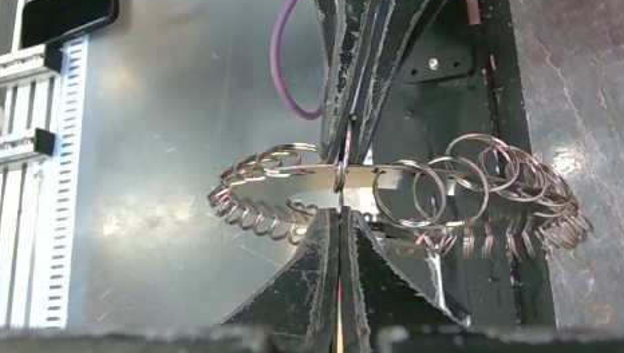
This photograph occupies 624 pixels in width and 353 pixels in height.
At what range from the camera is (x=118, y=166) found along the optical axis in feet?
2.16

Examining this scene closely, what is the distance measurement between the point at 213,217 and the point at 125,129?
0.537ft

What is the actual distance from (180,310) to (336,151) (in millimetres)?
467

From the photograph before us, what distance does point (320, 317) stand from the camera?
0.267 ft

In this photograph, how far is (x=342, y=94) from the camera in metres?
0.16

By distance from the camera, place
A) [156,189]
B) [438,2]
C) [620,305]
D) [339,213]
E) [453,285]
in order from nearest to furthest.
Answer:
[339,213] < [438,2] < [620,305] < [453,285] < [156,189]

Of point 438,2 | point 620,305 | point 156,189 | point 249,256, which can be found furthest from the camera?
point 156,189

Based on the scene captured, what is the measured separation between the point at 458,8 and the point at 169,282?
396 millimetres

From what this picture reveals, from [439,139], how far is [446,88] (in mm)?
50

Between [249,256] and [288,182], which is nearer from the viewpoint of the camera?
[288,182]

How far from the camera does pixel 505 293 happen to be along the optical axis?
1.554 feet

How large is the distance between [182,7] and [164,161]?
0.611ft

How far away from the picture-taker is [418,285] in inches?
19.64

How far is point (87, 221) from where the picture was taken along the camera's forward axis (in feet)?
2.16

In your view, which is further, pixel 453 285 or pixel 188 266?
pixel 188 266

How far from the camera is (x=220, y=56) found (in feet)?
2.10

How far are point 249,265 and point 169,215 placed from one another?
4.37 inches

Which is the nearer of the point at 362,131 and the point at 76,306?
the point at 362,131

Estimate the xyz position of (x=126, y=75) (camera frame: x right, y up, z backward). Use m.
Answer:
(-0.216, 0.119, -0.686)

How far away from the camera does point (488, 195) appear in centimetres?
18.5

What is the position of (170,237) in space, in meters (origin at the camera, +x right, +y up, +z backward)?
(-0.146, -0.063, -0.613)

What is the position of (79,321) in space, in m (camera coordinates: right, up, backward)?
(-0.245, -0.154, -0.632)

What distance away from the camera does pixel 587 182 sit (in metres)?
0.47
